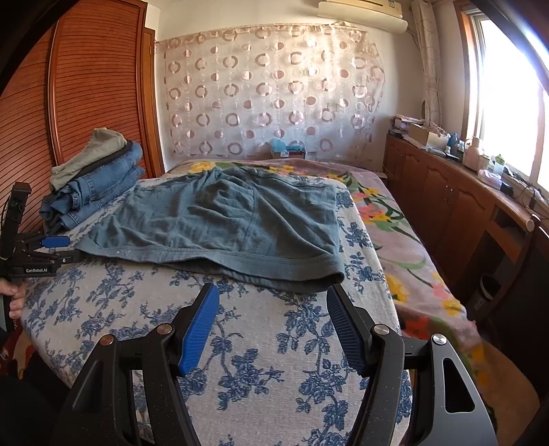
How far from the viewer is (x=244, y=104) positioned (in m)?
1.782

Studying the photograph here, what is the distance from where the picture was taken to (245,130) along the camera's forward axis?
1.937 metres

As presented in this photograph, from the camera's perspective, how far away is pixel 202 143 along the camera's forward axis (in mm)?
2017

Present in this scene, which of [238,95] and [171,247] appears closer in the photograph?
[171,247]

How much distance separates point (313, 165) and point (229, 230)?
123.0cm

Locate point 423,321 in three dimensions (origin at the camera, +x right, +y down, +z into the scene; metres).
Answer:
(0.345, 0.200, 0.363)

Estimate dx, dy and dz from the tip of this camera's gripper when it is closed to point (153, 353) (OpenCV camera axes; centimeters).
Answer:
(-4.4, 0.7, -7.0)

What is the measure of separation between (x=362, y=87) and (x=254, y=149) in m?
1.296

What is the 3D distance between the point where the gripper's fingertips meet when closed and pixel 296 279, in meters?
0.117

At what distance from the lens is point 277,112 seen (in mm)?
1827

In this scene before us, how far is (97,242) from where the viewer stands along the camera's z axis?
0.265m

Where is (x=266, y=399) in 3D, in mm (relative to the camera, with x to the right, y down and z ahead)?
(-6, 141, 141)

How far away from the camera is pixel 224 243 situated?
0.293 m

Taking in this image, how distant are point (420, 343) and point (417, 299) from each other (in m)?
0.477

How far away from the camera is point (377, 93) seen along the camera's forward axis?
1.579 metres

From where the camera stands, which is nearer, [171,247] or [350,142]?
[171,247]

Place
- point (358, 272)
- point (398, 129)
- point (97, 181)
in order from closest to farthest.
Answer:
point (358, 272) < point (97, 181) < point (398, 129)

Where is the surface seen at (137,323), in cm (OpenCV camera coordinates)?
(-15.4, 10.1, 18.9)

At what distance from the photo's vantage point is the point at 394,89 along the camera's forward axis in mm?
1526

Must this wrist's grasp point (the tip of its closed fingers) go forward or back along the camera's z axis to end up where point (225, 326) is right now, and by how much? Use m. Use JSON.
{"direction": "forward", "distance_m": 0.073}

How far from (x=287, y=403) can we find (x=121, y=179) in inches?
19.74

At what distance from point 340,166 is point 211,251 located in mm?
1369

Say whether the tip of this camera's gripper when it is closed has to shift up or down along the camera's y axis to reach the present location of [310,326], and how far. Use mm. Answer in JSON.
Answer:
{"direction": "down", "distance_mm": 58}

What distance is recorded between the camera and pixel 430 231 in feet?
4.014

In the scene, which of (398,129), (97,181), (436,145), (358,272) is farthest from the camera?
(398,129)

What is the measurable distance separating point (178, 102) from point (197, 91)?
23.6 cm

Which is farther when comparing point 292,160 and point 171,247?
point 292,160
